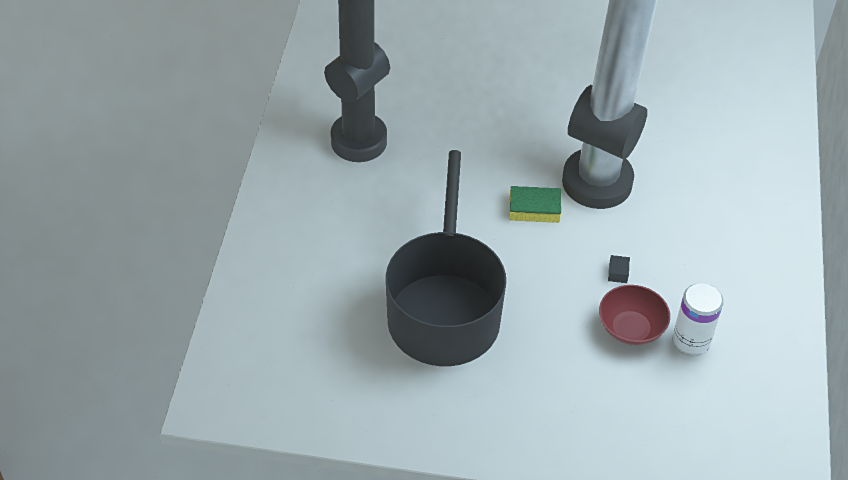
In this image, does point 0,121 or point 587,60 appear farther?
point 0,121

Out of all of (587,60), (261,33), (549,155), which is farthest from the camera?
(261,33)

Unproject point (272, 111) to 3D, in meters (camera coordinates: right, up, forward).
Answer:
(-0.294, 0.249, 2.690)

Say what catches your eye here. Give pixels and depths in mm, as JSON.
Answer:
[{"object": "pot", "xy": [445, 290], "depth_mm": 2414}, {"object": "block", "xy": [619, 269], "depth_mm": 2426}]

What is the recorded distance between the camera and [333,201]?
254.5 centimetres

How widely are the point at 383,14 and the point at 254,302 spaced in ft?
2.555

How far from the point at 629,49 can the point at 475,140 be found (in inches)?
17.63

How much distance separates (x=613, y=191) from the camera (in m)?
2.527

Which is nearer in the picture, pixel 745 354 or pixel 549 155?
pixel 745 354

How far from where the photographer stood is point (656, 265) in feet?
8.082

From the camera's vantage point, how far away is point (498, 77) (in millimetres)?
2763

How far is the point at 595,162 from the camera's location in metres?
2.490

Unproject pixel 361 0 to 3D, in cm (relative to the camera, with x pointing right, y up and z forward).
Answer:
(-10.5, 40.2, 233.1)

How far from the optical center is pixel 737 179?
2.599m

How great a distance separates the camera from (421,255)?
7.813 ft

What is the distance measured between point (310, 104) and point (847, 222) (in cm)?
116.9

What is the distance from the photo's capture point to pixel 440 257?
2.398 m

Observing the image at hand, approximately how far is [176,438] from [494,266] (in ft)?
1.953
